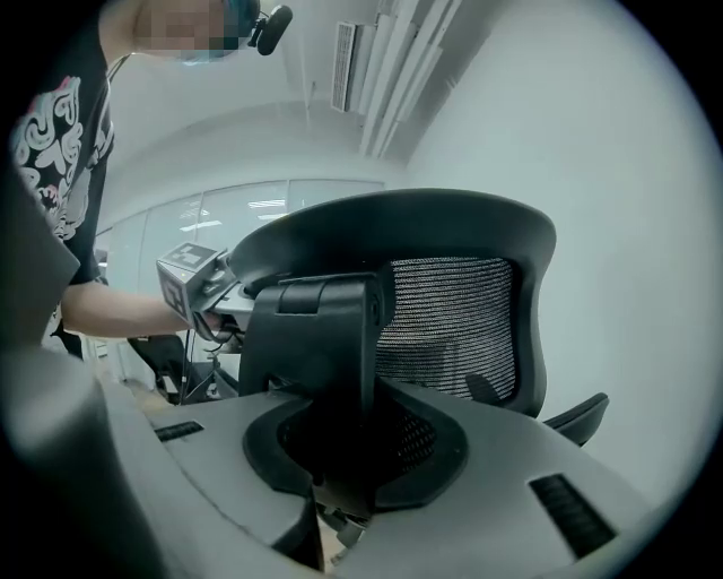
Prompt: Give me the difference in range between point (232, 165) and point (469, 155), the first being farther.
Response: 0.59 metres

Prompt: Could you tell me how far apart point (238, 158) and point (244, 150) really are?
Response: 0.13 metres

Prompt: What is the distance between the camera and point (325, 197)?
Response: 1.66 metres

